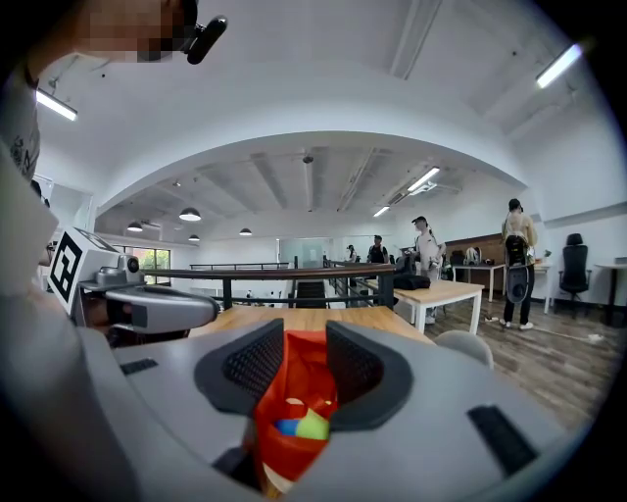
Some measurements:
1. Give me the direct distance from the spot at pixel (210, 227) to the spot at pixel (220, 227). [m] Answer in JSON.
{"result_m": 0.526}
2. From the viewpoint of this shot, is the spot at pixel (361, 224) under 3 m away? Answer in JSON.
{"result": false}
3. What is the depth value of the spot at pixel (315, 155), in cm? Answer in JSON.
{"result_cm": 314.6}
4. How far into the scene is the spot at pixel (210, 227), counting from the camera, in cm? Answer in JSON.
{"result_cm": 553.7}
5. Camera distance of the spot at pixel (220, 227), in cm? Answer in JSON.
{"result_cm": 554.9}
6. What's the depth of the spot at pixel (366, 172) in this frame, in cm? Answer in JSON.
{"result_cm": 357.0}
